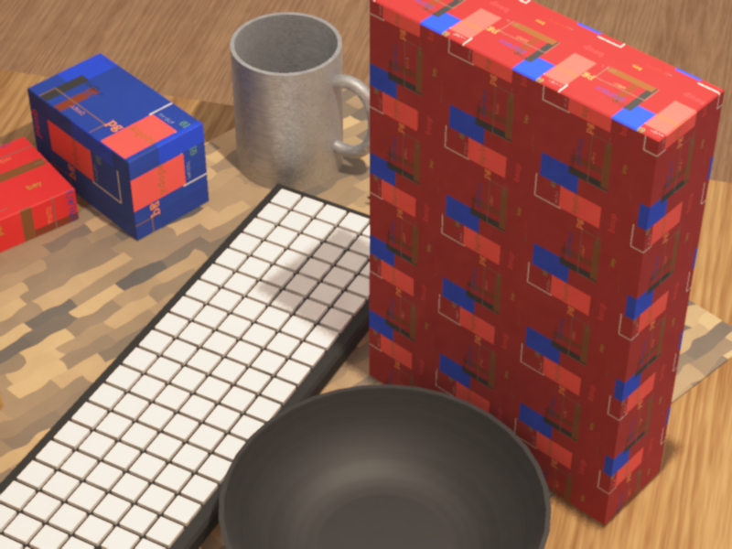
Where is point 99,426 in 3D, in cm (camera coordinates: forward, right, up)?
(108.2, -16.9, -9.6)

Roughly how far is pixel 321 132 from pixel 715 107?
0.43 metres

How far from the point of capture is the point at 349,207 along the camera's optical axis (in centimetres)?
127.1

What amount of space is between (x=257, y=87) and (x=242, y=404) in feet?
0.83

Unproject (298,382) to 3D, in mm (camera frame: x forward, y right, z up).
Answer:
(1112, -44, -70)

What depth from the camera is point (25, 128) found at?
134.7 cm

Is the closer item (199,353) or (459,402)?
(459,402)

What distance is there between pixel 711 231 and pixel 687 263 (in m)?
0.31

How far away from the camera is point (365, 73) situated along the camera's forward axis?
297.4 centimetres

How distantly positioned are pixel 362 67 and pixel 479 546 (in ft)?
6.68

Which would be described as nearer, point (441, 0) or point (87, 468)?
point (441, 0)

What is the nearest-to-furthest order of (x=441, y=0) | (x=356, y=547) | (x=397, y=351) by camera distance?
(x=441, y=0) < (x=356, y=547) < (x=397, y=351)

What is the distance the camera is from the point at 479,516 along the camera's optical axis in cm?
103.8

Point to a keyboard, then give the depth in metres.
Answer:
(199, 385), 1.113 metres

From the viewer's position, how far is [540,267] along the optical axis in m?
0.96

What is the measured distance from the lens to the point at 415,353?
1089 mm

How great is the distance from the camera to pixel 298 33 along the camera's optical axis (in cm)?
128.3

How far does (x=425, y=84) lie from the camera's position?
948 millimetres
